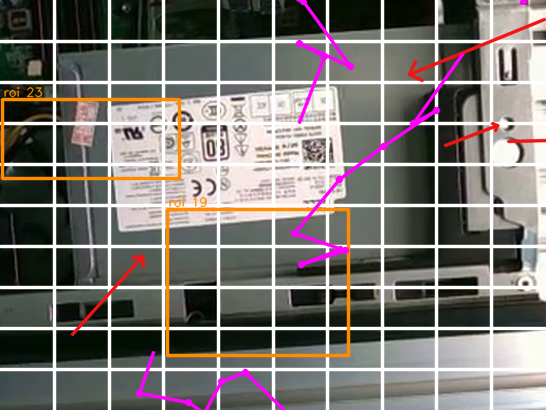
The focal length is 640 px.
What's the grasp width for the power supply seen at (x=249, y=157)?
A grasp on the power supply seen at (x=249, y=157) requires a jaw opening of about 7.8 cm.
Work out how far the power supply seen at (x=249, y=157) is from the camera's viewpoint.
The camera is separated from the power supply seen at (x=249, y=157) by 21.5 cm.
